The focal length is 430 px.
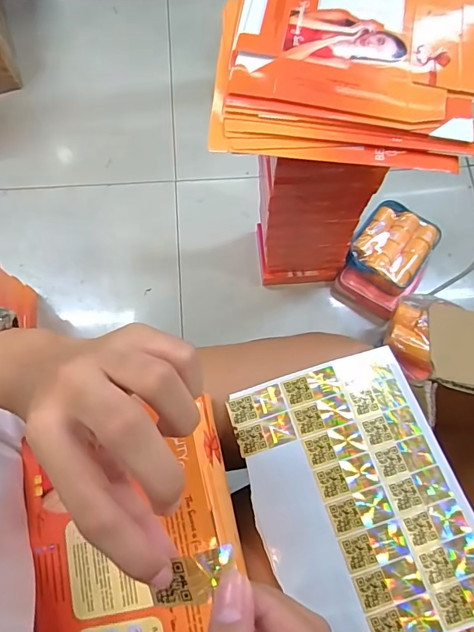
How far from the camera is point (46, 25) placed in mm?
1002

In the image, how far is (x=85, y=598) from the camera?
24.4 centimetres

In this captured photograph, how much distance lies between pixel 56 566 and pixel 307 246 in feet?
1.746

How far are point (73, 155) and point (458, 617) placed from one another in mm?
916

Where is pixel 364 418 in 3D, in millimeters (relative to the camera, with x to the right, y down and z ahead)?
(87, 70, 292)

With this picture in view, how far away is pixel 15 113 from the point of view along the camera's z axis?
0.918 meters

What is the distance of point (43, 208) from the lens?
0.854 metres

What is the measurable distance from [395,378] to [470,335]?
0.163 meters

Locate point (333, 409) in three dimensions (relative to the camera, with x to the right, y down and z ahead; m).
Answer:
(0.067, 0.064, 0.294)

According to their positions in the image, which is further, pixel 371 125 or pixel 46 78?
pixel 46 78

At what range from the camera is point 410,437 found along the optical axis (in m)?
0.288

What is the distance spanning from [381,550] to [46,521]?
205 mm

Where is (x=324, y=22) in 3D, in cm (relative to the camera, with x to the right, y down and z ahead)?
(8.2, -27.4, 39.9)

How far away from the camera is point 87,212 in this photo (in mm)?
857

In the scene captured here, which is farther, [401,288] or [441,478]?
[401,288]

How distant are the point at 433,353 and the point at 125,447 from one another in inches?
13.73

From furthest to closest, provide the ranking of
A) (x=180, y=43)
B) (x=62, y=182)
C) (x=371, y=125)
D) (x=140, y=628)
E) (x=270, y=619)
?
(x=180, y=43)
(x=62, y=182)
(x=371, y=125)
(x=140, y=628)
(x=270, y=619)

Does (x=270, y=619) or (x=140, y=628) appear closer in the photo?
(x=270, y=619)

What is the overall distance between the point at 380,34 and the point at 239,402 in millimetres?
361

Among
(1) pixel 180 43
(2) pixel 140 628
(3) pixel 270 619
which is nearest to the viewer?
(3) pixel 270 619

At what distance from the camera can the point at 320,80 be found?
1.227 feet

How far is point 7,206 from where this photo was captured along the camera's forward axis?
2.774 ft

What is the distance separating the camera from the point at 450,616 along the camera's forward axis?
24.7 centimetres
